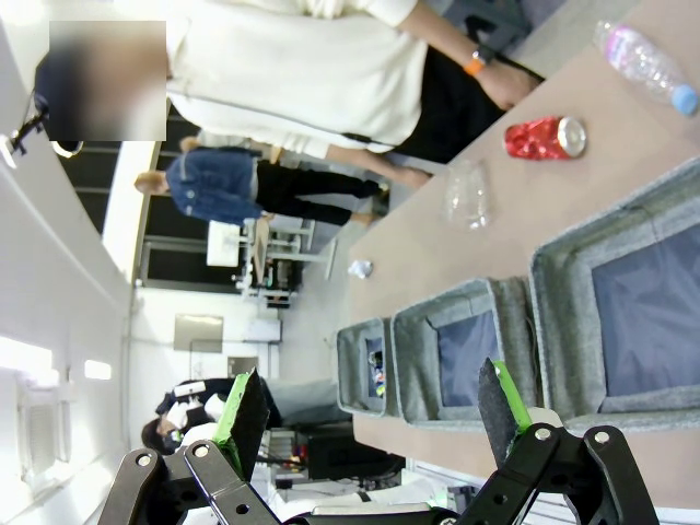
**How far away does point (x=556, y=76) sit from the point where this was shot (m)?**
0.492 m

**How far away does point (x=317, y=259) sit from the point where this was shot (m)?**
4.442 m

**How far away does the red can @ (x=544, y=138) sit from the point where this was shot (m)?**
0.477 m

**How far away does point (x=576, y=502) sit from the point where this was shot (m)?**
0.085 m

